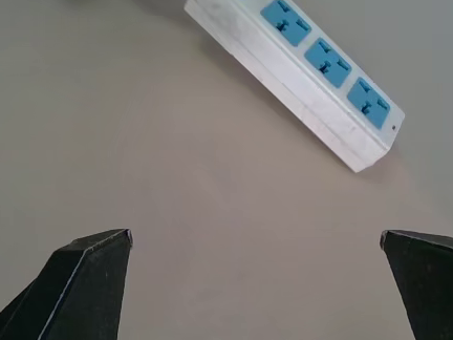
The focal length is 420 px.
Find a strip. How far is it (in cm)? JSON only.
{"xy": [299, 58], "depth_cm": 28.8}
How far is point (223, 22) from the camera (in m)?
0.293
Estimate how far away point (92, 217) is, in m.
0.226
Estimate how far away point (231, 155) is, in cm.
28.8
